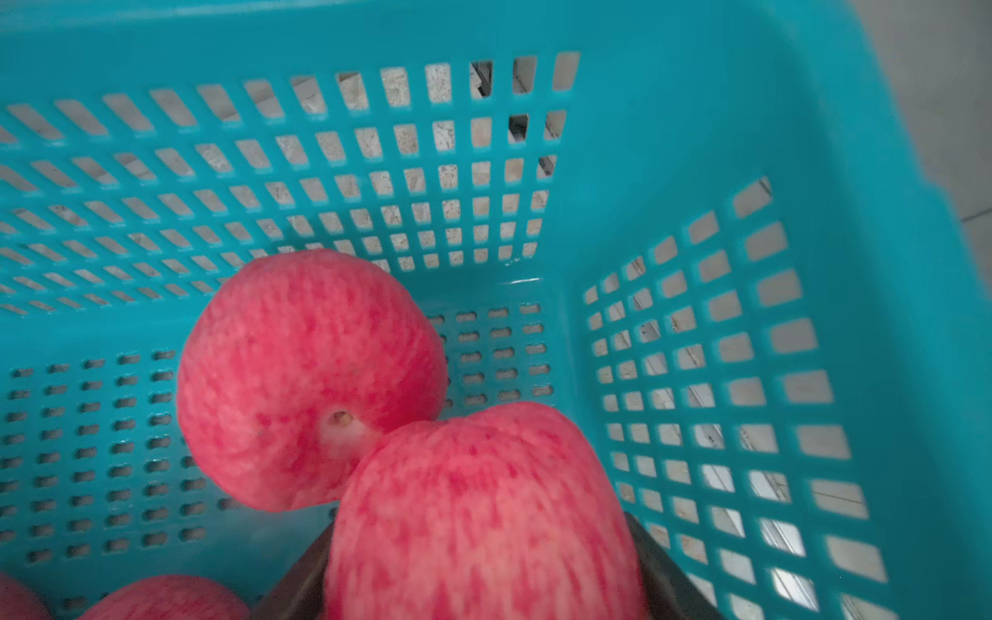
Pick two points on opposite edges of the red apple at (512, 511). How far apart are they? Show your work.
True span ≈ 5.9 cm
Opposite edges: (338, 511), (622, 511)
Apparent span = 622 - 338 = 284 px
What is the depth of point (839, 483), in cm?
7.0
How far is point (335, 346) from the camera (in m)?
0.09
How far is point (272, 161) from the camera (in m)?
0.10
